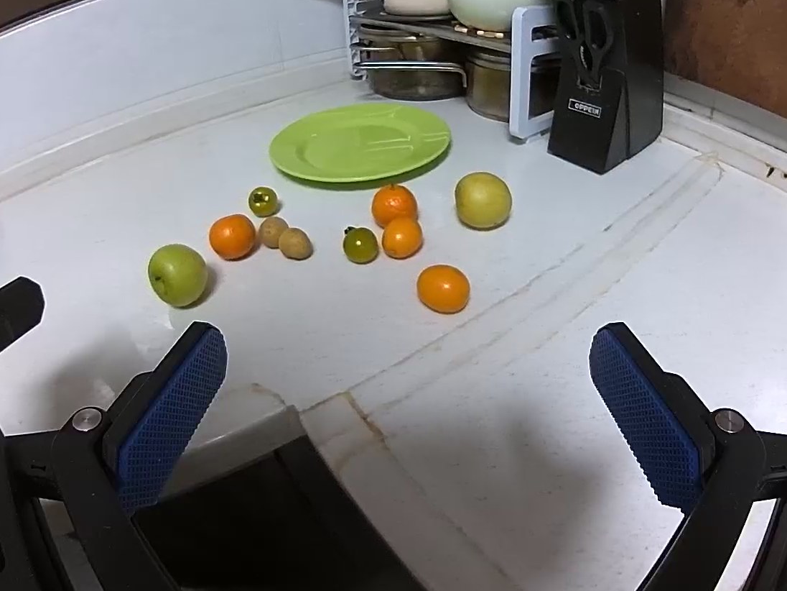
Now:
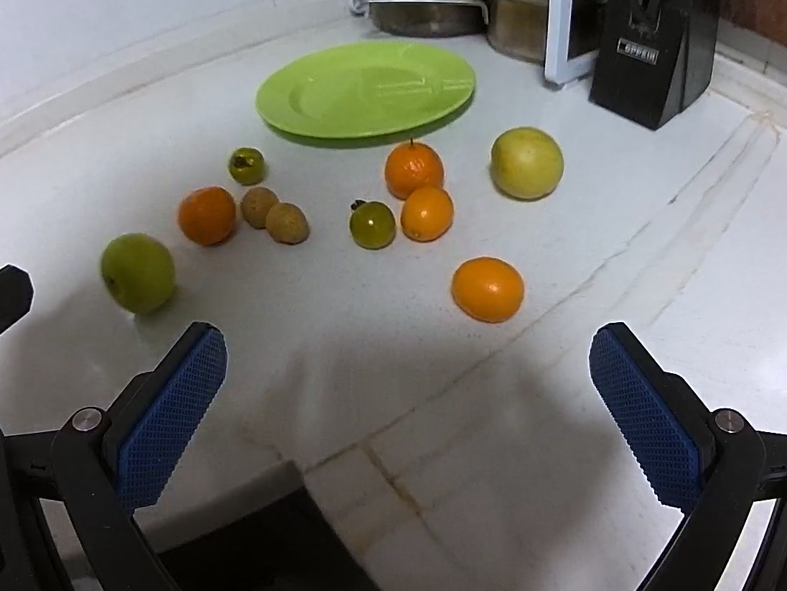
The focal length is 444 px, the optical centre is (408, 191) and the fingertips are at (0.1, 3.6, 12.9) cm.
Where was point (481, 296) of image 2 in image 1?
[436, 291]
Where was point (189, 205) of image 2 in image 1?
[218, 228]
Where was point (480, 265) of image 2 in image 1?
[437, 270]
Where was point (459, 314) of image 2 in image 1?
[421, 307]
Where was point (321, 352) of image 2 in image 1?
[317, 335]
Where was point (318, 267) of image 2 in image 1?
[318, 277]
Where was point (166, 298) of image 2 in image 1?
[197, 296]
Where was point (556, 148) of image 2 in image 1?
[505, 187]
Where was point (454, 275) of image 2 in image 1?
[418, 279]
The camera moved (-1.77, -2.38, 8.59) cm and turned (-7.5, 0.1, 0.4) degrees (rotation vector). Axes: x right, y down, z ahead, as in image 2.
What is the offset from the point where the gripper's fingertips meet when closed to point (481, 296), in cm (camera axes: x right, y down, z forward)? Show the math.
In image 1: (436, 291)
Lens distortion: small
Corrected for the turn = (436, 291) rotated by (7.5, -0.1, -0.4) degrees = (435, 231)
Parallax in y = 231 - 296 = -65 px
Pixels from centre = 231 - 191 = 40 px
Depth = (focal length * move down - pixels from centre * move ahead) / parallax = (444 * (-2.38) - 40 * 8.59) / (-65) = (-1056.72 - 343.6) / (-65) = -1400.32 / (-65) = 21.5 cm
Right of the camera = (x - centre x) * depth / focal length = (481 - 408) * 21.5 / 444 = 3.5 cm
Down from the camera = (y - centre y) * depth / focal length = (296 - 191) * 21.5 / 444 = 5.1 cm
Offset = (right, down, depth) - fingertips = (3.5, 5.1, 21.5) - (0.1, 3.6, 12.9) = (3.4, 1.5, 8.6) cm
Between the fingers? no
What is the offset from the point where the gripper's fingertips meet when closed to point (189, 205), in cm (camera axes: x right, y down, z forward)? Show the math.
In image 1: (218, 228)
Lens distortion: large, but it has little effect on this depth
Corrected for the turn = (218, 228) rotated by (7.5, -0.1, -0.4) degrees = (218, 171)
Parallax in y = 171 - 205 = -34 px
Pixels from centre = 171 - 191 = -20 px
Depth = (focal length * move down - pixels from centre * move ahead) / parallax = (444 * (-2.38) - (-20) * 8.59) / (-34) = (-1056.72 - (-171.8)) / (-34) = -884.92 / (-34) = 26.0 cm
Right of the camera ~ -14.1 cm
Down from the camera ~ 0.9 cm
Offset = (right, down, depth) - fingertips = (-14.1, 0.9, 26.0) - (0.1, 3.6, 12.9) = (-14.2, -2.7, 13.1) cm
Between the fingers? no
